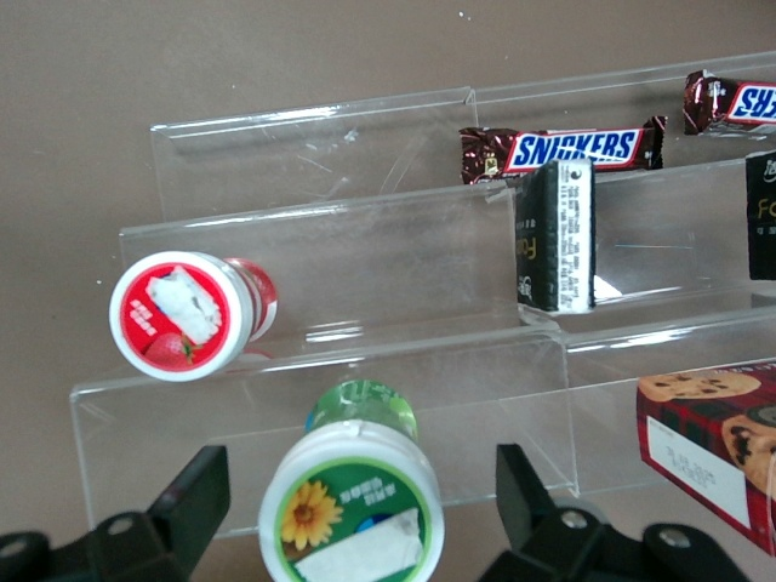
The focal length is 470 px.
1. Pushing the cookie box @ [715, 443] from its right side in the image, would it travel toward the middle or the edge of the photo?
the middle
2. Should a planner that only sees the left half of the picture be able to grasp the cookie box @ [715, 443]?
no
